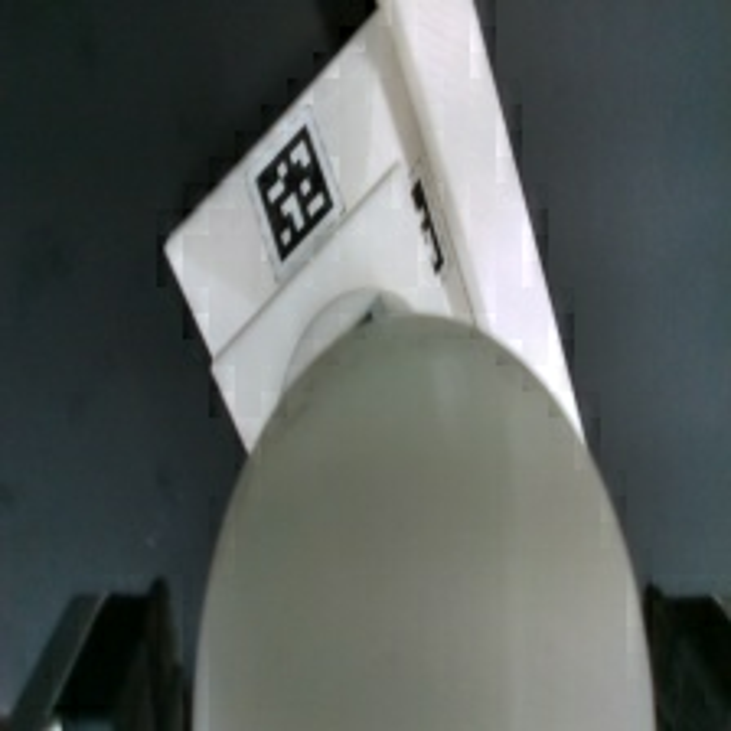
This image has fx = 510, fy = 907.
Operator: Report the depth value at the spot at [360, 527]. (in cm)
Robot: Around 6.5 centimetres.
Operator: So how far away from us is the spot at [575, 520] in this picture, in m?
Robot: Around 0.073 metres.
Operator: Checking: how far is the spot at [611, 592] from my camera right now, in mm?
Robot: Around 73 millimetres.
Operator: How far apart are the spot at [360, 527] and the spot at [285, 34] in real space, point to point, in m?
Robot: Around 0.137 metres.
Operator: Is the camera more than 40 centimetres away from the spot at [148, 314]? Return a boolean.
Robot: False
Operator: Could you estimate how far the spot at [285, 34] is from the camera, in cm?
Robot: Around 17.6 centimetres.
